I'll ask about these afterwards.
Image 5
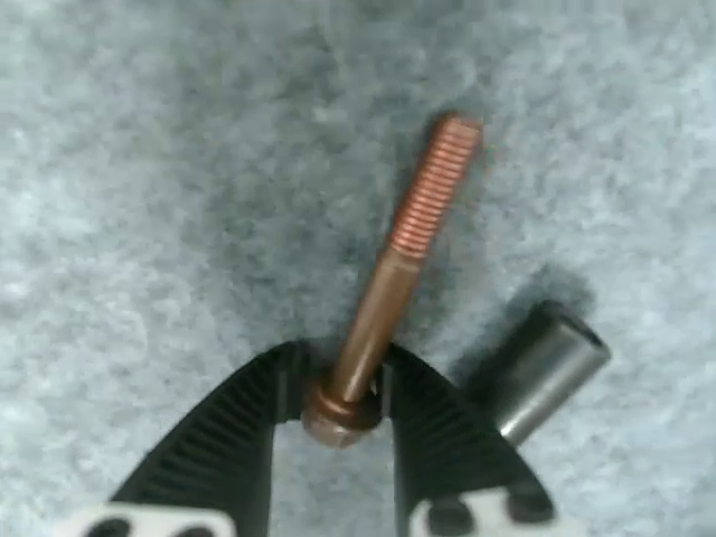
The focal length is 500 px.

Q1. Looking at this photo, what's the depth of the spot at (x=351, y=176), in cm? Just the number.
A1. 10.1

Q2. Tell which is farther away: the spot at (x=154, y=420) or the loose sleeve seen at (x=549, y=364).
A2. spot at (x=154, y=420)

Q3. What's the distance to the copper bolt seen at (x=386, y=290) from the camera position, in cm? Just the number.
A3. 9.9

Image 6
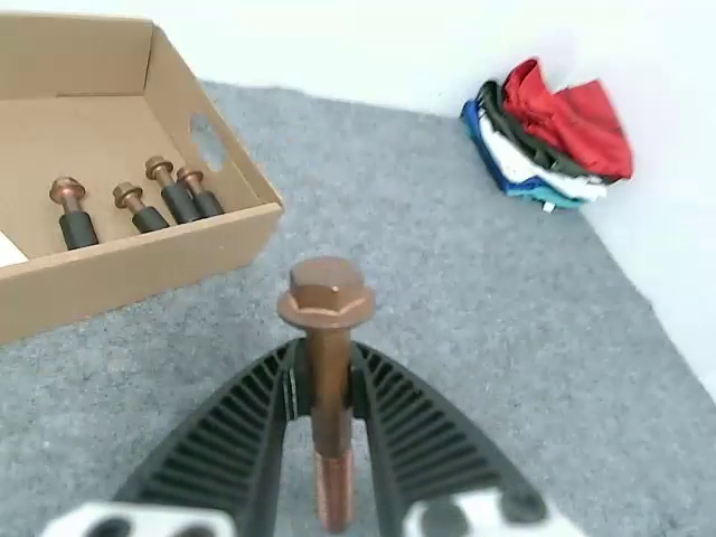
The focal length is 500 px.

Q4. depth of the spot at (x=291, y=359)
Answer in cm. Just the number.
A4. 11.7

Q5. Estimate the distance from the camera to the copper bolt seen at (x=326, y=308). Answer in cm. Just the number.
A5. 11.1

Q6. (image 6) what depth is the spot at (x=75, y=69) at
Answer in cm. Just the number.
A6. 37.3

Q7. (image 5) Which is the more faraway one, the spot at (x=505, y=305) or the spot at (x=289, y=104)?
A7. spot at (x=505, y=305)

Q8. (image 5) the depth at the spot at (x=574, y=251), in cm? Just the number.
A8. 11.0

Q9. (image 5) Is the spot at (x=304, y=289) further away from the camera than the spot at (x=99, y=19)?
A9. Yes.

